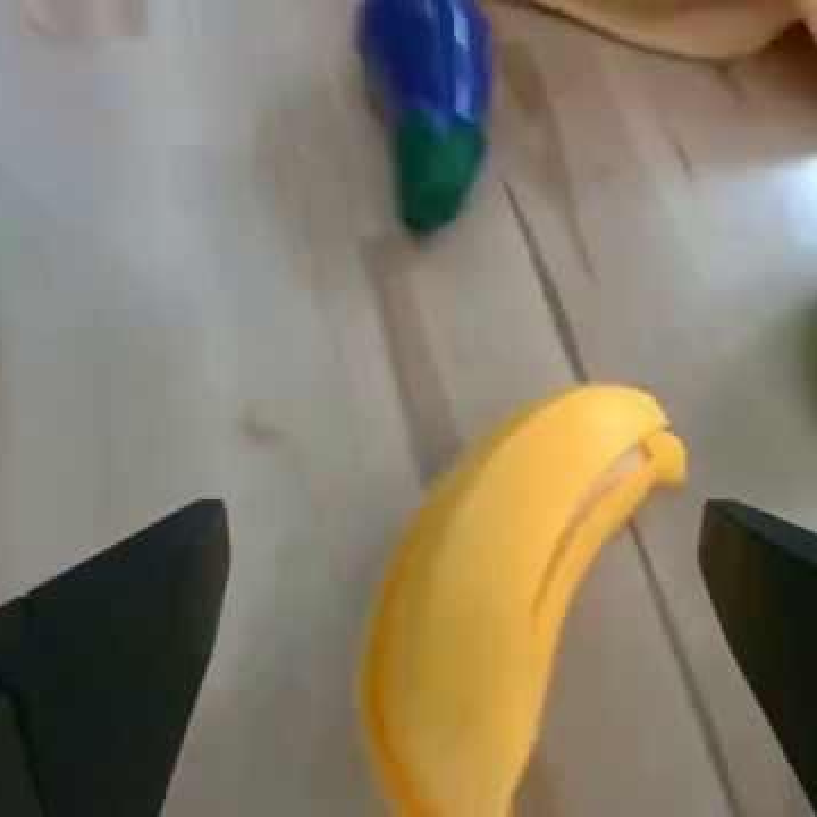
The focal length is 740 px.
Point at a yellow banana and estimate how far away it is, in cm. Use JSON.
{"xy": [538, 495], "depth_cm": 13.2}
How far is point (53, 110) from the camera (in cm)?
20.0
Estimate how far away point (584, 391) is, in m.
0.15
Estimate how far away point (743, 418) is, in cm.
18.3
